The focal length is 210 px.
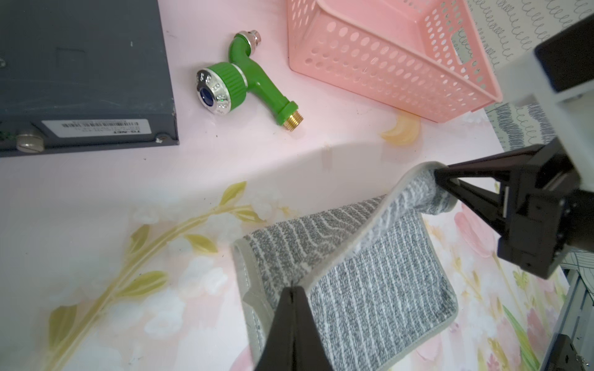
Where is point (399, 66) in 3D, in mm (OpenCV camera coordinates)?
(128, -130, 252)

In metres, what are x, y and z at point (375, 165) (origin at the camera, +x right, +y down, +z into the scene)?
(0.109, -0.019, 0.279)

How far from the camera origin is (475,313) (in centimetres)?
28.7

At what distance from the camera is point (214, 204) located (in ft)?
0.591

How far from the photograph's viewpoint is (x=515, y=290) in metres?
0.344

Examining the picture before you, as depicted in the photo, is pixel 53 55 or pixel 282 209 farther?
pixel 282 209

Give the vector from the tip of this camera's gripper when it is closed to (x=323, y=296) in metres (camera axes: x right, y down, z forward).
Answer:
(0.027, 0.049, 0.097)

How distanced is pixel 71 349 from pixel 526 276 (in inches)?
23.85

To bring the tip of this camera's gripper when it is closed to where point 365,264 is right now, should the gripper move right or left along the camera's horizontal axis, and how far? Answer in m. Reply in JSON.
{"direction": "right", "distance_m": 0.075}

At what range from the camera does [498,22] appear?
493 mm

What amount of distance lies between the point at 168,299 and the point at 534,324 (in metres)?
0.540

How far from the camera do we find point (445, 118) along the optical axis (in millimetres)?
363

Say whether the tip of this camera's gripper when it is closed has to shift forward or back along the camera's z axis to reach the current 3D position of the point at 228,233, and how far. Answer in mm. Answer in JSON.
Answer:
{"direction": "forward", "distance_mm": 83}

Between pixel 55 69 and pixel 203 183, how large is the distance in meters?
0.106

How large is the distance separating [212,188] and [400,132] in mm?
286

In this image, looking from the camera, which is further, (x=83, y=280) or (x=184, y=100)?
(x=184, y=100)

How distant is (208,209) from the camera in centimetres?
17.7

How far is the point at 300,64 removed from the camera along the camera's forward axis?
0.247m

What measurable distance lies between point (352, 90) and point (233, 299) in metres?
0.275

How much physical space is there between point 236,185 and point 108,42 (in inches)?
4.99

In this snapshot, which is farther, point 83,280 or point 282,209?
point 282,209

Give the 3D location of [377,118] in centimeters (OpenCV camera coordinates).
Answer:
(12.4, -8.7, 30.8)

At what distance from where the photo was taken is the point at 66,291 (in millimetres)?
130

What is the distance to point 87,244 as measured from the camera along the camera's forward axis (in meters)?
0.139

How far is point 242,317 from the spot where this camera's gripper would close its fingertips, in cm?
9.7

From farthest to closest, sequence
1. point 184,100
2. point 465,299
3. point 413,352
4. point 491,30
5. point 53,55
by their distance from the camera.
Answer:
point 491,30
point 465,299
point 413,352
point 184,100
point 53,55

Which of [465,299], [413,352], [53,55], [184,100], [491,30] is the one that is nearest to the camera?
[53,55]
